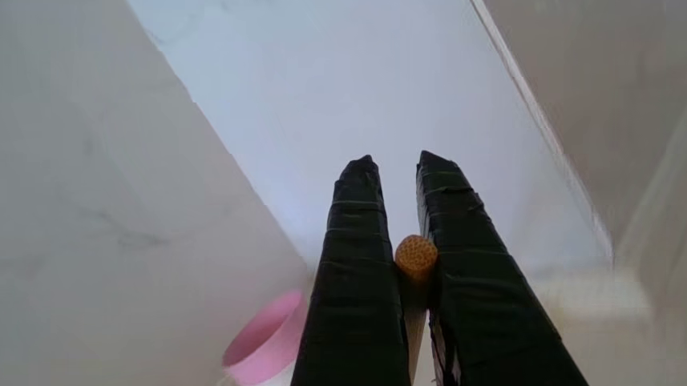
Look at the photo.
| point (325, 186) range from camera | 62 centimetres |
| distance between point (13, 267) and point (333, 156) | 35 centimetres |
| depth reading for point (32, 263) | 55 centimetres |
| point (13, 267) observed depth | 54 centimetres |
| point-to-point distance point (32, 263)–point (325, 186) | 32 centimetres |
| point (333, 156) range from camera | 58 centimetres |
